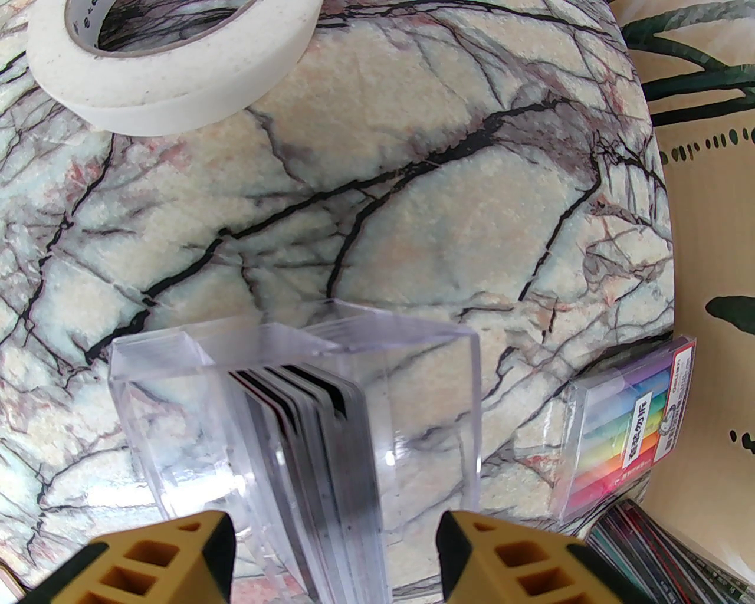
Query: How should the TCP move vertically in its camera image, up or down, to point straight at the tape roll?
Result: up
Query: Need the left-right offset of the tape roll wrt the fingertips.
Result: 5.0 cm to the left
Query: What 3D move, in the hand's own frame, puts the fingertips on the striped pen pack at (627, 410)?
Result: 16.7 cm to the right, 5.2 cm down, 7.3 cm forward
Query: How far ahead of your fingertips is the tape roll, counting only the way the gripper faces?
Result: 5.8 cm
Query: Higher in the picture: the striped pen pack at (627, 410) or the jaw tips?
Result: the striped pen pack at (627, 410)
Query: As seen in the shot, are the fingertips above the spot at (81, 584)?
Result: yes
